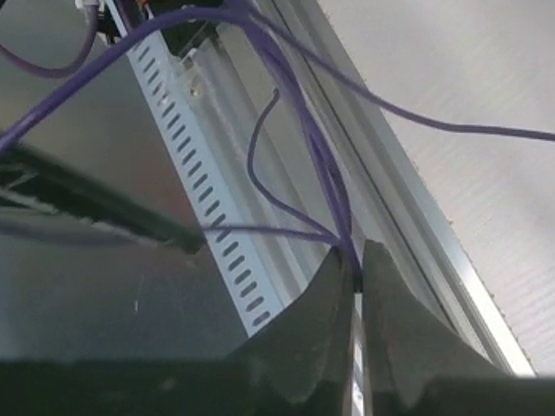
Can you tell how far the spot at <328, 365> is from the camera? 79 millimeters
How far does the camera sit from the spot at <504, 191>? 312 millimeters
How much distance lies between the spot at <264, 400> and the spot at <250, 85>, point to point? 408 millimeters
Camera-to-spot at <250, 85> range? 433 millimeters
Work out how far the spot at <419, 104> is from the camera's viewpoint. 346 millimeters
